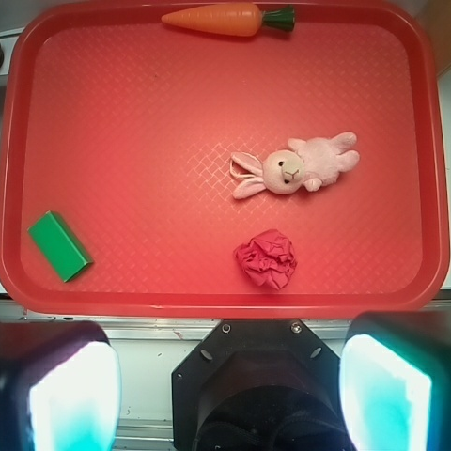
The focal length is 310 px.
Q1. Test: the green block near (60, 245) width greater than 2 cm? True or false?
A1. true

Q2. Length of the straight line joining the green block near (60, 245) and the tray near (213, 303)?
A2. about 14.8 cm

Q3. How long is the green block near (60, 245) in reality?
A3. about 6.2 cm

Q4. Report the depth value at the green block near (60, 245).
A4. about 27.7 cm

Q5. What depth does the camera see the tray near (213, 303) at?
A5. about 27.1 cm

